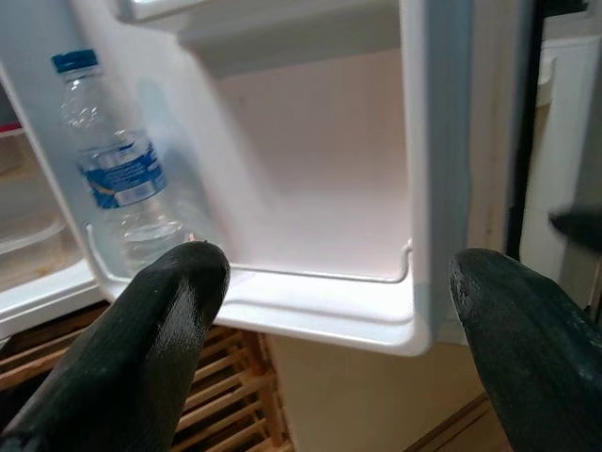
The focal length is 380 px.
camera range to the bottle at column 118, row 173: 307 mm
the point at column 293, row 87 vs the point at column 87, row 39 nearer camera: The point at column 293, row 87
nearer of the point at column 230, row 416 and the point at column 220, row 191: The point at column 220, row 191
